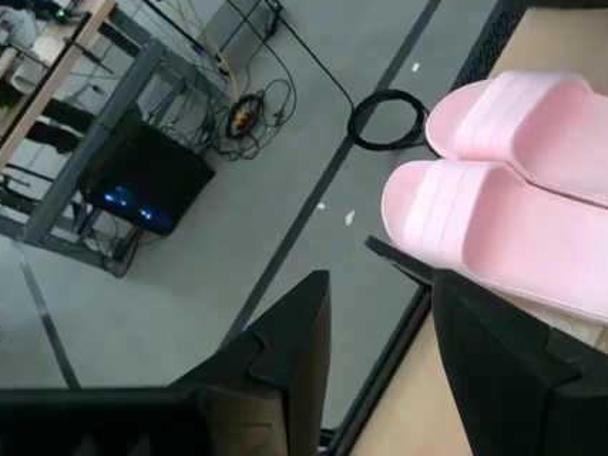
* **forward reach from the fingertips to the pink slides @ column 560, row 200:** 23.3 cm.
* **end effector lateral offset to the pink slides @ column 560, row 200:** Right 16.0 cm.
